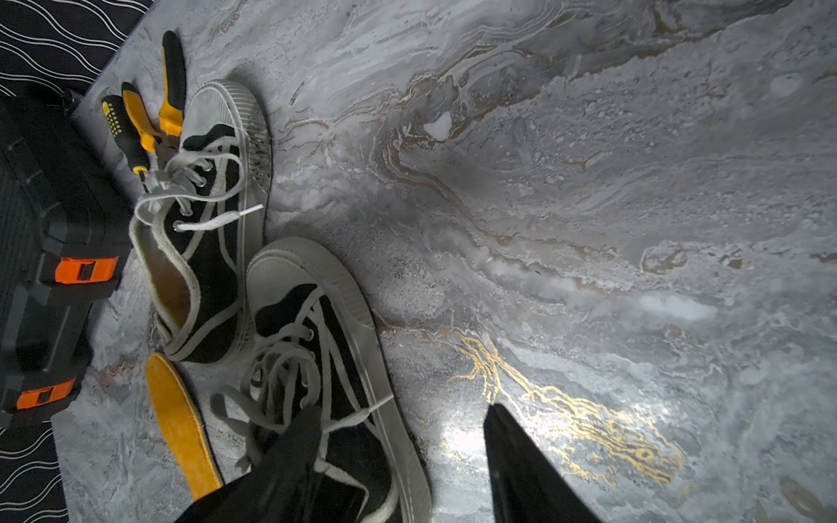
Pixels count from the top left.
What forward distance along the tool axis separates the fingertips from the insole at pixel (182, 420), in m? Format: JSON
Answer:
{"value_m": 0.162}
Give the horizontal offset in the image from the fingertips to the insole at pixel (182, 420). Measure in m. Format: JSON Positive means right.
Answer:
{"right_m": -0.264}
